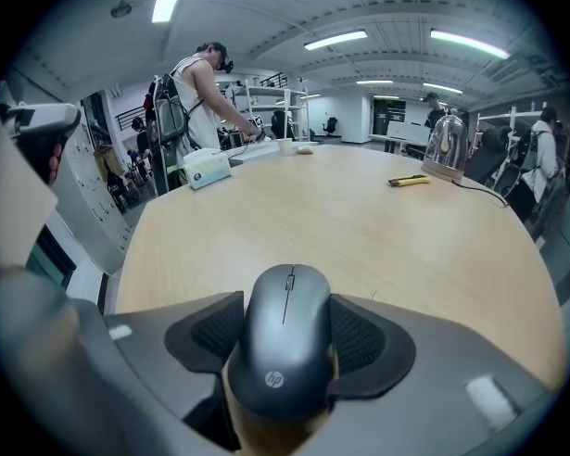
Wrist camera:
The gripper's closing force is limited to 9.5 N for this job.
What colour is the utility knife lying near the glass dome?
The utility knife is yellow and black.
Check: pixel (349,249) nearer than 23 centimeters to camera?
Yes
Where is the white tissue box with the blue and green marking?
on the wooden table
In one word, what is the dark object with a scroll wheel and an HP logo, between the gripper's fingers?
Mouse
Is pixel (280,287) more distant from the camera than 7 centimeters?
Yes
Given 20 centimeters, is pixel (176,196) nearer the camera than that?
No
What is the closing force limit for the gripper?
The gripper's closing force is limited to 9.5 N.
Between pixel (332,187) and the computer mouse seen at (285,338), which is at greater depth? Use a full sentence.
When pixel (332,187) and the computer mouse seen at (285,338) are compared by camera distance, the farther is pixel (332,187).
